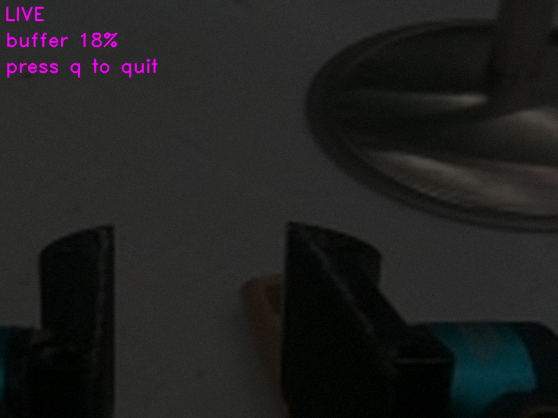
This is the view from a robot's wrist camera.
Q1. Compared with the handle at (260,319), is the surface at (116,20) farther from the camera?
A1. yes

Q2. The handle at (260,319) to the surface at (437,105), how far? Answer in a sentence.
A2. The distance separating the handle at (260,319) and the surface at (437,105) is roughly 13 cm.

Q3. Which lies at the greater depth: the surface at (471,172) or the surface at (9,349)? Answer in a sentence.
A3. Comparing the surface at (471,172) with the surface at (9,349), the object at greater depth is the surface at (471,172).

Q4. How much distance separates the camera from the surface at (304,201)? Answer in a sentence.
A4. The distance from the camera to the surface at (304,201) is 29 cm.

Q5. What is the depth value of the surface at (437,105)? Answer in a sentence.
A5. From the viewpoint of this photo, the surface at (437,105) is 32 cm away.

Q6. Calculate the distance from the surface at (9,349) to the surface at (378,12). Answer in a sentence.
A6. The distance separating the surface at (9,349) and the surface at (378,12) is roughly 35 cm.

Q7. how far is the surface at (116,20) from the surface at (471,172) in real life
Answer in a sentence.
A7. The segment joining the surface at (471,172) and the surface at (116,20) has a length of 20 cm.

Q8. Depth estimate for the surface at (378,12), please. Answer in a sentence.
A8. The depth at the surface at (378,12) is 40 cm.

